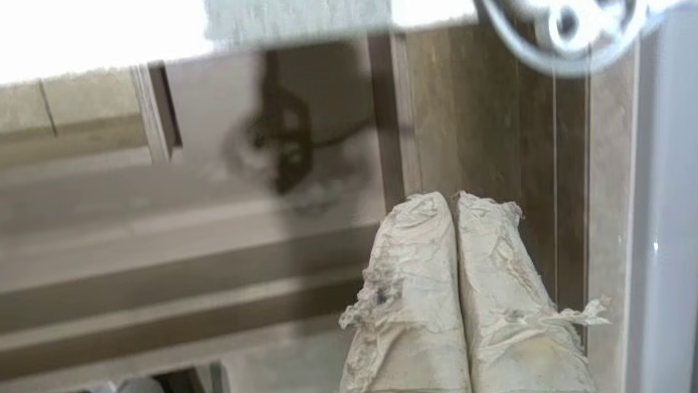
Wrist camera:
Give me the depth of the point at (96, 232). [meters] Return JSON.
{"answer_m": 0.83}
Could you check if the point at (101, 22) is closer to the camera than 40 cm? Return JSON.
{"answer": true}
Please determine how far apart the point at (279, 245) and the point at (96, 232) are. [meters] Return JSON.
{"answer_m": 0.23}
